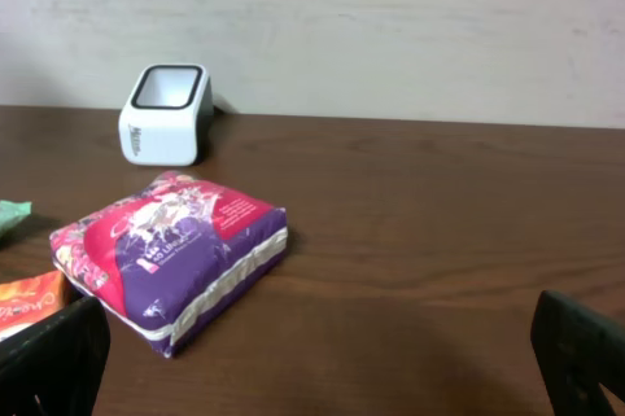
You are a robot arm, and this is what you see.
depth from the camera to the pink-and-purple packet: 270 mm
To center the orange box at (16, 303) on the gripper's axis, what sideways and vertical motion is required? Left: 195 mm, then down: 114 mm
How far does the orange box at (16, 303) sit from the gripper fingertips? 266 mm
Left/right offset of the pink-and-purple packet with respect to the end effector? Left: 94 mm
